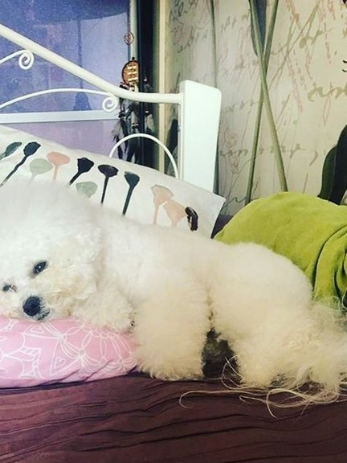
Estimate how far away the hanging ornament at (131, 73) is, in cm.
258.8
